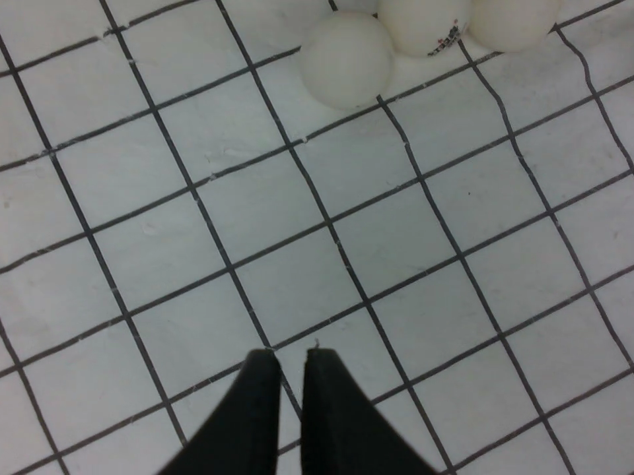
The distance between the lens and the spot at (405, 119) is 11 in.
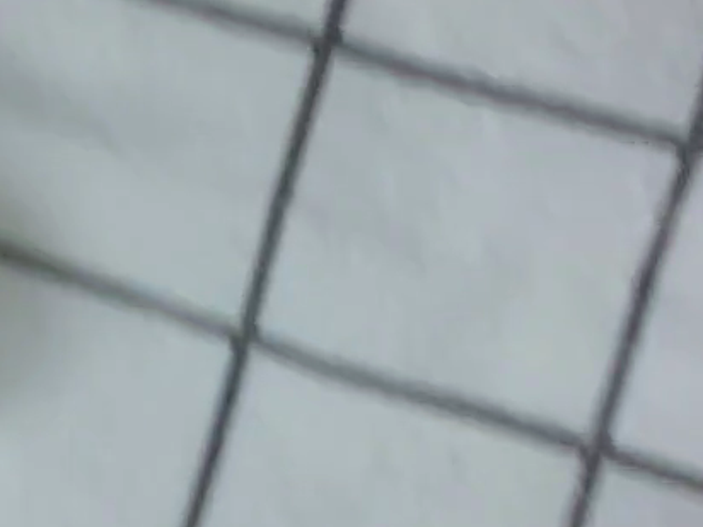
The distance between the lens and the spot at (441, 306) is 8 in.
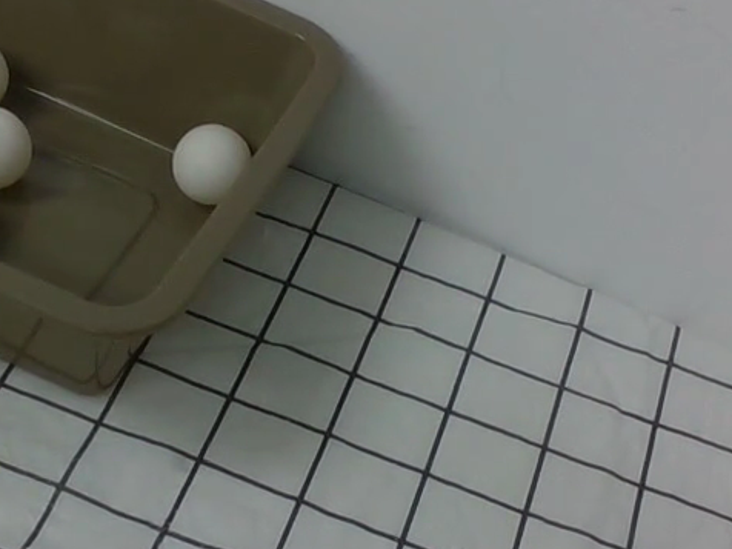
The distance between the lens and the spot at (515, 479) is 25 in.
